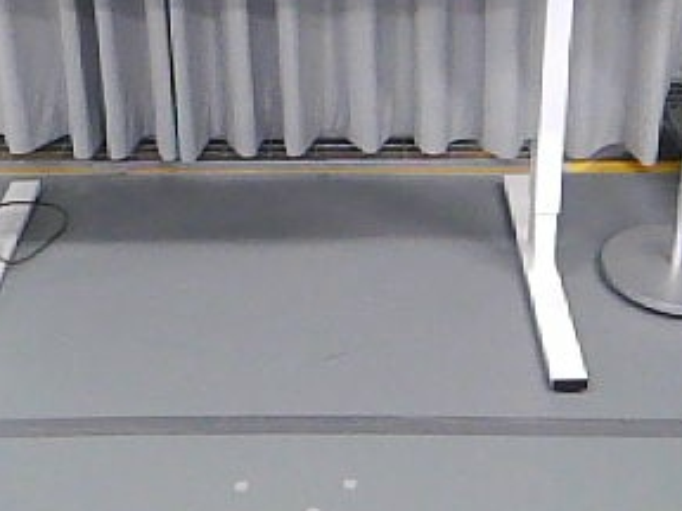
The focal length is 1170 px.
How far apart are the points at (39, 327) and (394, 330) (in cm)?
63.9
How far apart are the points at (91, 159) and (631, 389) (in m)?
1.283
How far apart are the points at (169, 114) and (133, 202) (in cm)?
20.6
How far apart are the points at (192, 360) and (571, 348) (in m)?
0.660
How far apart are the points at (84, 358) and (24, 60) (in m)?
0.756
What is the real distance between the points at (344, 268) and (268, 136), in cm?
48.6
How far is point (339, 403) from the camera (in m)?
1.943
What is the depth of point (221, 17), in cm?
246.2
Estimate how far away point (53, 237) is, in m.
2.386
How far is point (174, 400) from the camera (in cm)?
198.0
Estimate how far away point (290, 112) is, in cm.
256.9
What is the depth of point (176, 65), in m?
2.452
